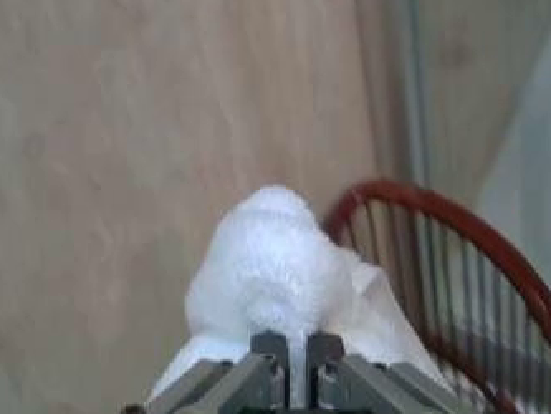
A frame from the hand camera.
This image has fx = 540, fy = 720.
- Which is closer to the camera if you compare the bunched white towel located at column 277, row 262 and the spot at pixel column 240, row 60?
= bunched white towel located at column 277, row 262
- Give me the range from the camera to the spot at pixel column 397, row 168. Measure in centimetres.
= 54.0
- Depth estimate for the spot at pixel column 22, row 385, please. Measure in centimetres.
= 28.8
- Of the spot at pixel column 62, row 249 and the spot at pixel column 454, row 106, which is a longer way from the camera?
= spot at pixel column 454, row 106
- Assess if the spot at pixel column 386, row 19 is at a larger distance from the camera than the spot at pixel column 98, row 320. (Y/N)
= Y
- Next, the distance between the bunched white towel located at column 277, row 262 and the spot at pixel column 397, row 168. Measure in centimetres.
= 37.8
